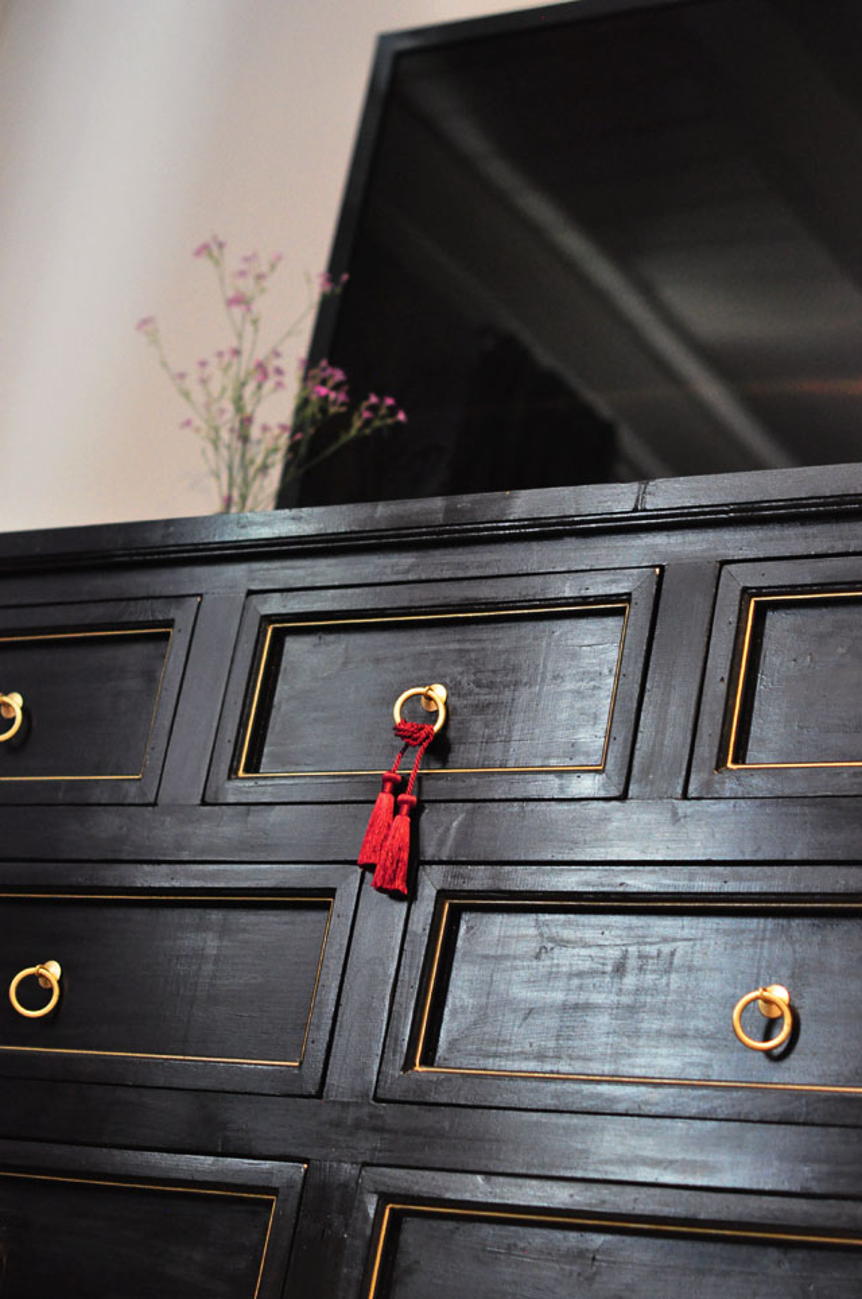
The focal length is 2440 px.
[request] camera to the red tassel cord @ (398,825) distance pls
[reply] 1.71m.
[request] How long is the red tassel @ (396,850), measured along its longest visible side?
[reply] 0.07m.
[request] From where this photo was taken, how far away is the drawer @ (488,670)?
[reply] 1.76m.
